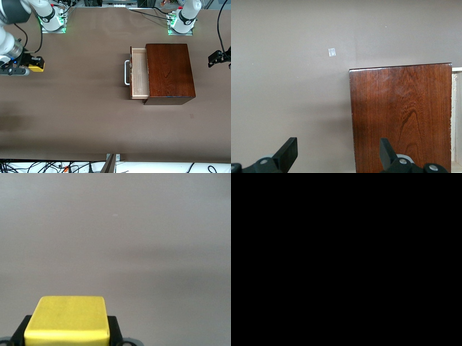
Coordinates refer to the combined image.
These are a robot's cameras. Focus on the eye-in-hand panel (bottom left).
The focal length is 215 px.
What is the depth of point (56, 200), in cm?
48.4
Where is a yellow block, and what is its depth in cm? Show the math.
Position in the image: (68, 335)
Edges: (24, 338), (109, 338)
Apparent size = 109 - 24 = 85 px
Physical size ~ 5.2 cm
Depth = focal length * physical size / apparent size = 215 * 5.2 / 85 = 13.2 cm
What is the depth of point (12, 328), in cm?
55.5
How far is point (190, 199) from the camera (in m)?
0.476
